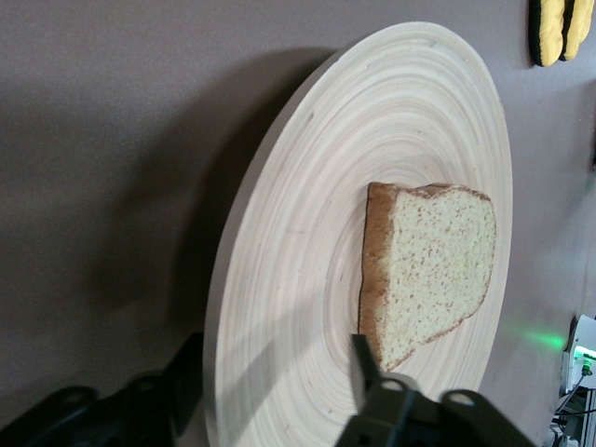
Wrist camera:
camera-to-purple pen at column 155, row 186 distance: No purple pen in view
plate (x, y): column 307, row 234
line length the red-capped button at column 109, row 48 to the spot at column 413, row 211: Can't see any red-capped button
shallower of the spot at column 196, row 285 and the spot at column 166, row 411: The spot at column 166, row 411
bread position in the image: column 433, row 265
